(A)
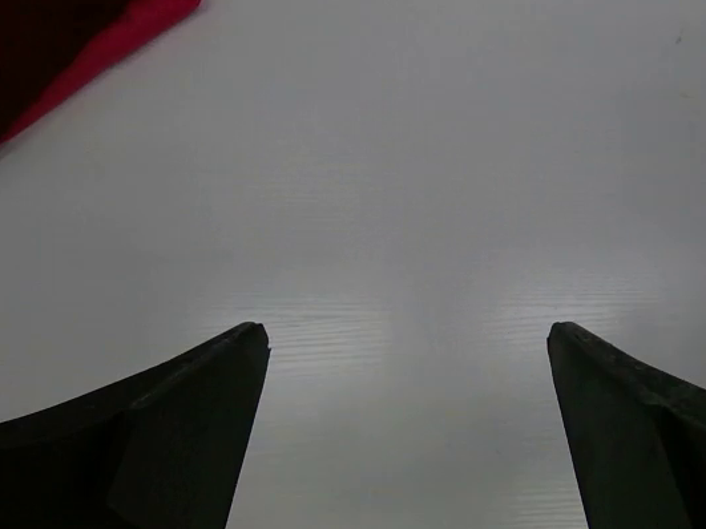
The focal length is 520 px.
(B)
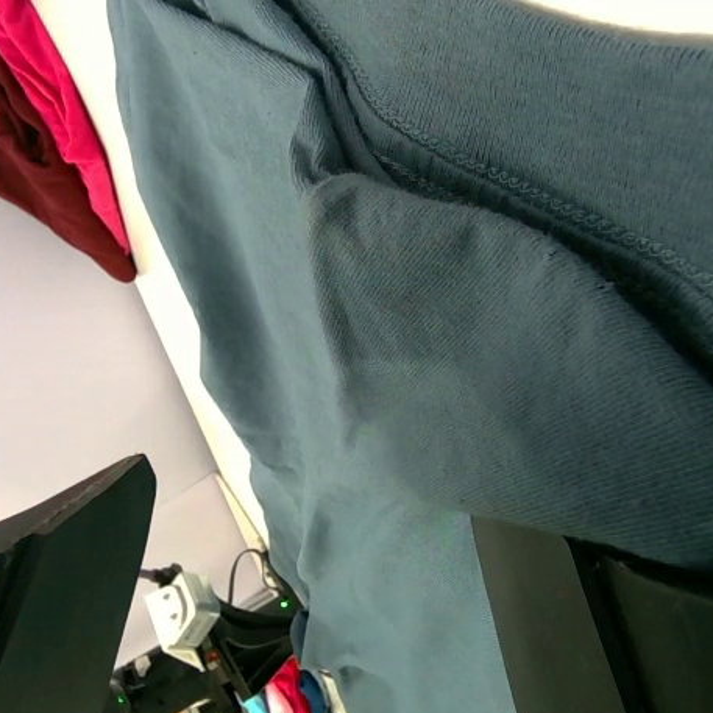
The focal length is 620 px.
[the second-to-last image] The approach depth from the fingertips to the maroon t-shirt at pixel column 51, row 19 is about 271 mm.
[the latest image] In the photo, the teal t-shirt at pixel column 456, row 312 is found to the right of the gripper.
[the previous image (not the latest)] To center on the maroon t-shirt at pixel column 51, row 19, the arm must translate left.
